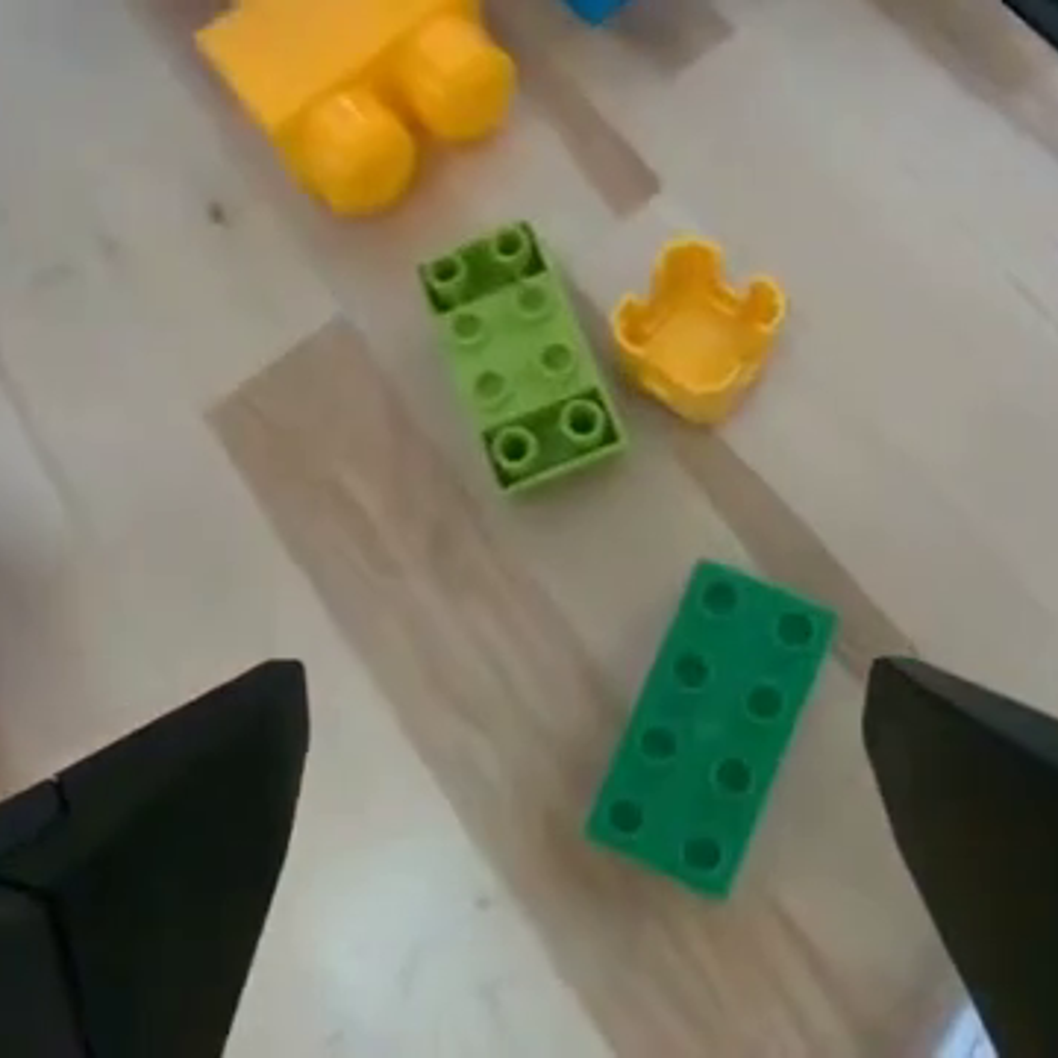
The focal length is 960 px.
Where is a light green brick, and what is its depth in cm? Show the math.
Pixel: (527, 351)
Edges: (456, 384), (583, 330)
Apparent size = sqrt((583 - 456)^2 + (384 - 330)^2) = 138 px
Actual size ≈ 3.2 cm
Distance from the camera = focal length * actual size / apparent size = 960 * 3.2 / 138 = 22.3 cm
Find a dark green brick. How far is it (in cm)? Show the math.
Pixel: (715, 721)
Edges: (653, 868), (771, 583)
Apparent size = sqrt((771 - 653)^2 + (868 - 583)^2) = 308 px
Actual size ≈ 6.2 cm
Distance from the camera = focal length * actual size / apparent size = 960 * 6.2 / 308 = 19.3 cm
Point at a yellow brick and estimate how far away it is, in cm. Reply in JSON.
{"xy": [357, 69], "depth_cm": 23.4}
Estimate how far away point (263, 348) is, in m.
0.254
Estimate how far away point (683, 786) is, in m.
0.192
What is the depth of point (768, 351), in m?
0.231
